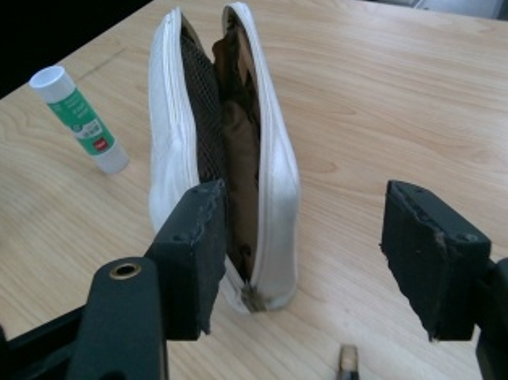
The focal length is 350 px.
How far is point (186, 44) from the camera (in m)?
0.223
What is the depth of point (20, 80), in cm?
86.2
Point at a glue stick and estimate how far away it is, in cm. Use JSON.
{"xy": [50, 83], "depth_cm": 24.3}
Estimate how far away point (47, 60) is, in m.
0.891
